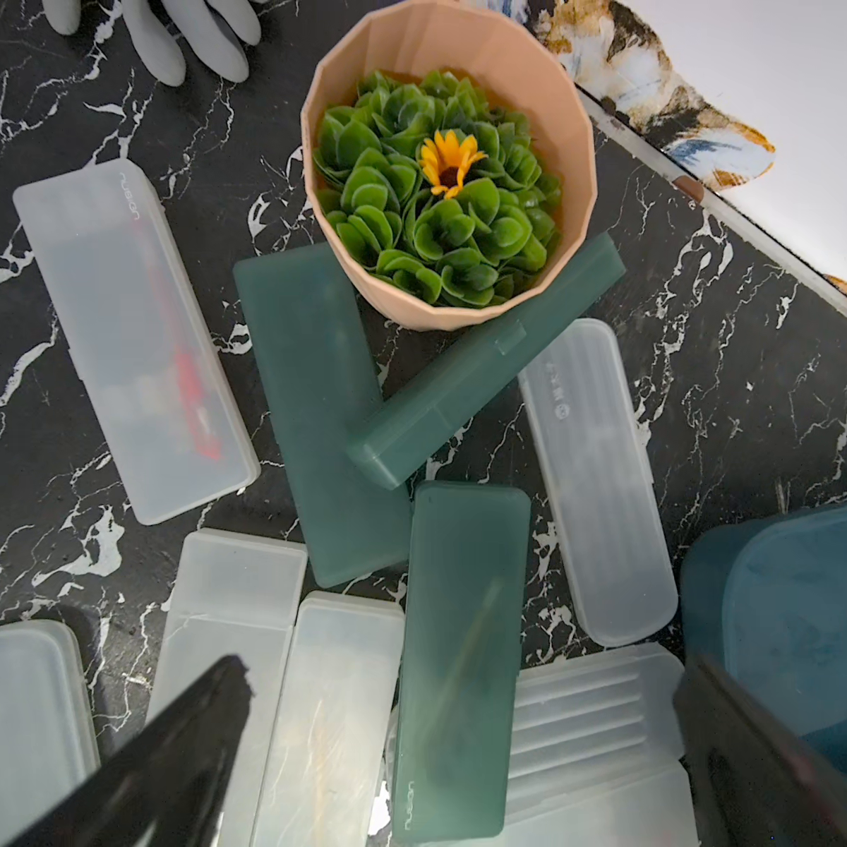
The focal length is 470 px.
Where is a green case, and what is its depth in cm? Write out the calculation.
Location: (470, 527)
Edges: (402, 660), (519, 669)
Size in pixels = sqrt((519 - 402)^2 + (669 - 660)^2) = 117 px
Physical size ≈ 6.7 cm
Depth = focal length * physical size / size in pixels = 470 * 6.7 / 117 = 26.9 cm
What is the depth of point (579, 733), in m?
0.336
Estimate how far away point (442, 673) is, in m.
0.261
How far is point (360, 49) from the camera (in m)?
0.215
